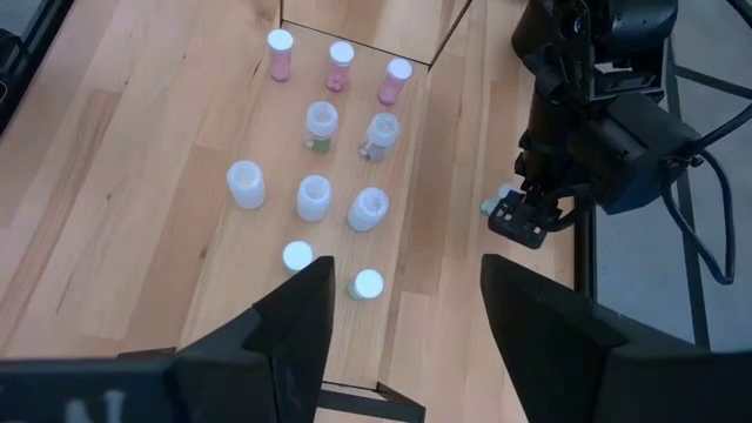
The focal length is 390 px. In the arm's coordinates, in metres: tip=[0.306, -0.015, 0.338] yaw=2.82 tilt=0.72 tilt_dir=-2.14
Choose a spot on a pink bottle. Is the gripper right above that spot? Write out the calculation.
Pink bottle: pixel (397, 69)
Where the gripper would land: (316, 329)
Error right in the picture ≈ 0.067 m
Error up in the picture ≈ 0.273 m
Picture right, in the arm's axes = (cos(yaw), sin(yaw)) = (cos(2.82), sin(2.82)) = (-0.949, 0.316)
Picture up, in the arm's axes = (-sin(yaw), cos(yaw)) = (-0.316, -0.949)
Move = error right × picture right + error up × picture up = 0.067 × (-0.949, 0.316) + 0.273 × (-0.316, -0.949) = (-0.150, -0.238) m
New position = tip + move = (0.306, -0.015) + (-0.150, -0.238) = (0.156, -0.253) m
Distance to move = √((-0.150)² + (-0.238)²) = 0.281 m
Lined up (within 0.02 m)? 0.281 ≥ 0.02, so no
